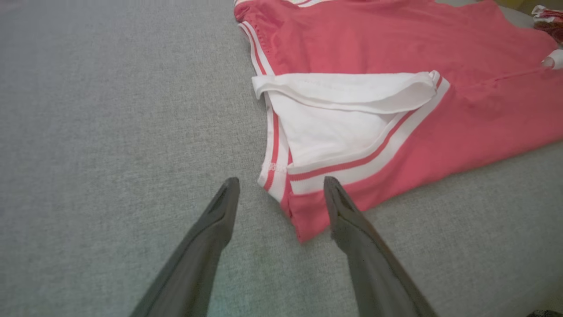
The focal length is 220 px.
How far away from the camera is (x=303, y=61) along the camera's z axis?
0.18 metres

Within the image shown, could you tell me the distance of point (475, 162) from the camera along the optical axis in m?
0.16

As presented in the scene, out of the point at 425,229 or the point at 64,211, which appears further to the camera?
the point at 425,229

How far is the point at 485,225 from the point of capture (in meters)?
0.14

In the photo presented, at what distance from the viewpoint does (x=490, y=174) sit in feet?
0.52

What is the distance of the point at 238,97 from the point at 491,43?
31.5cm

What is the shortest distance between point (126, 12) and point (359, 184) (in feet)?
0.94

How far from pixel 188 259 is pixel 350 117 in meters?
0.13

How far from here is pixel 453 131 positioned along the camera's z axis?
0.538 ft

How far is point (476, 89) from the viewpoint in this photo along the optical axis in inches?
7.26

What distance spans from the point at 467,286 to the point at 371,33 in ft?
0.77

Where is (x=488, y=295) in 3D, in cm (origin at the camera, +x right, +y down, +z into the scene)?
(12.5, 7.7, 12.2)

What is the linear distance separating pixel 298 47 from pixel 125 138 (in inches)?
5.92

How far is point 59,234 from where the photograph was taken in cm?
10.5

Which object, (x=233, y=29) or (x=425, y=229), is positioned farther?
(x=233, y=29)

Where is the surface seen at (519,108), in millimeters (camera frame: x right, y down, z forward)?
(222, -56, 188)

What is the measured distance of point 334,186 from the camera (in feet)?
0.31

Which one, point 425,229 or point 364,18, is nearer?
point 425,229

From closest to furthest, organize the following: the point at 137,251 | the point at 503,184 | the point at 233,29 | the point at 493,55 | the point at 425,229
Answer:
the point at 137,251
the point at 425,229
the point at 503,184
the point at 233,29
the point at 493,55

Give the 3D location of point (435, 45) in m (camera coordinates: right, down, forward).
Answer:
(0.169, -0.135, 0.227)

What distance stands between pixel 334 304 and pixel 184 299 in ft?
0.27

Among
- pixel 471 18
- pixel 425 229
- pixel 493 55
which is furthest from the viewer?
pixel 471 18

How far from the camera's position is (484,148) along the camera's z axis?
161mm
